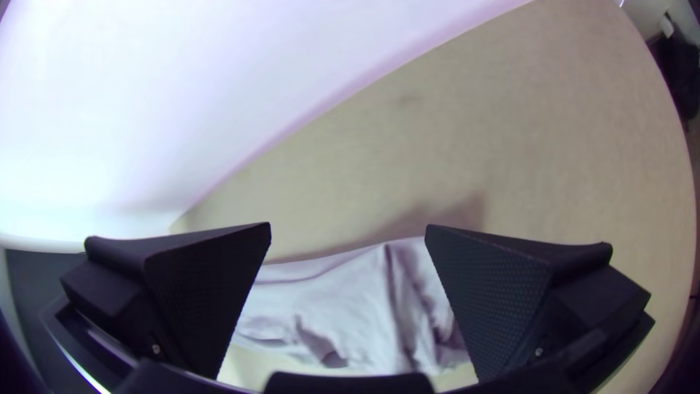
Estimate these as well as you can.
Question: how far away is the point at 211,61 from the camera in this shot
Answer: roughly 0.201 m

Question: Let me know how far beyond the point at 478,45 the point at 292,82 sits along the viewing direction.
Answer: roughly 0.066 m

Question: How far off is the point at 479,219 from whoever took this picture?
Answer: roughly 0.203 m

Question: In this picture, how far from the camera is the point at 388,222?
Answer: roughly 0.253 m

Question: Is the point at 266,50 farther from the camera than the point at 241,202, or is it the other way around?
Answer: the point at 241,202

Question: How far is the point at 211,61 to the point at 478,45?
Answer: roughly 0.265 m

